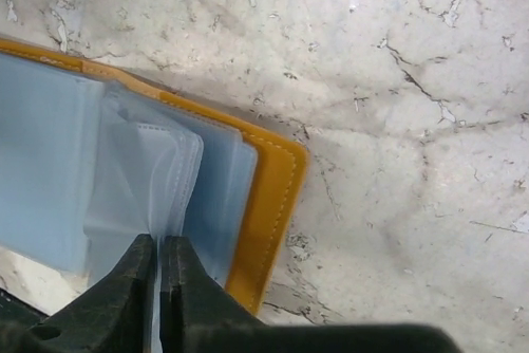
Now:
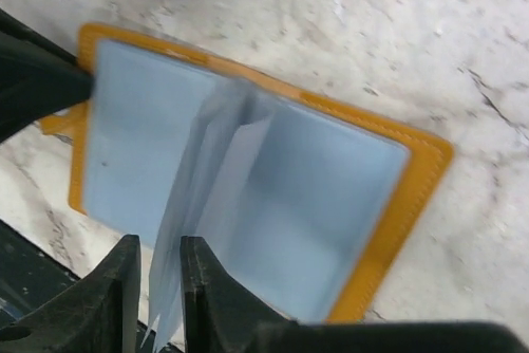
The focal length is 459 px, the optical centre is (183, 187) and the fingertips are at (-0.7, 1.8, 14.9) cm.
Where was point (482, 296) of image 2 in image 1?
[422, 277]
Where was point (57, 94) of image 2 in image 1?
out of view
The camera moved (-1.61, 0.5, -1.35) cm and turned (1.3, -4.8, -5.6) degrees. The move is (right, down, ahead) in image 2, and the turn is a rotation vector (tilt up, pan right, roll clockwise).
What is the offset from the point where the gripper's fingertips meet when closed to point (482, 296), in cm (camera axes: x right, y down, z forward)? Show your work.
Same point in image 1: (422, 277)
Lens distortion: small
Corrected for the turn = (422, 277) rotated by (-1.3, 4.8, 5.6) degrees = (463, 319)
Parallax in y = 319 - 296 = 23 px
Pixels from centre = 319 - 187 = 132 px
Depth = (focal length × move down - pixels from centre × move ahead) / parallax = (459 × 0.5 - 132 × (-1.35)) / 23 = (229.5 - (-178.2)) / 23 = 407.7 / 23 = 17.7 cm
Right of the camera ≈ 11.7 cm
Down from the camera ≈ 4.3 cm
From the fingertips = (right, down, depth) - fingertips = (11.7, 4.3, 17.7) - (-0.7, 1.8, 14.9) = (12.4, 2.5, 2.8) cm
If I closed now, would that point be between the fingertips? no
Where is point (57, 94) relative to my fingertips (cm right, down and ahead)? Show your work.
Same point in image 1: out of view, so can't triangulate
Depth by eye ≈ 19.4 cm
Right of the camera = (x - centre x) × depth / focal length = (57 - 183) × 19.4 / 459 = -5.3 cm
Down from the camera = (y - centre y) × depth / focal length = (94 - 187) × 19.4 / 459 = -3.9 cm
From the fingertips = (right, down, depth) - fingertips = (-5.3, -3.9, 19.4) - (-0.7, 1.8, 14.9) = (-4.6, -5.7, 4.5) cm
If I closed now, would that point be between the fingertips? no
